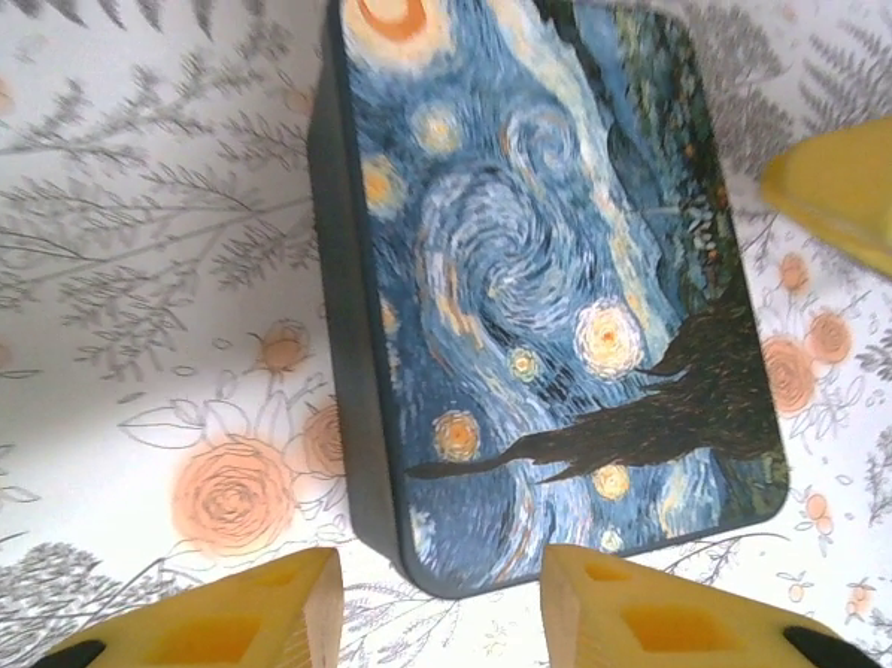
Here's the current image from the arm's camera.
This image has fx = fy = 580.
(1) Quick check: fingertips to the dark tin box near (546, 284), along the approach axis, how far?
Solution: 9 cm.
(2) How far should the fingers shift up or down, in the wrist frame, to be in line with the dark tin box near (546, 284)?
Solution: Up 2 cm.
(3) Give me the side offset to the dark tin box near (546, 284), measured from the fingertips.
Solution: Right 3 cm.
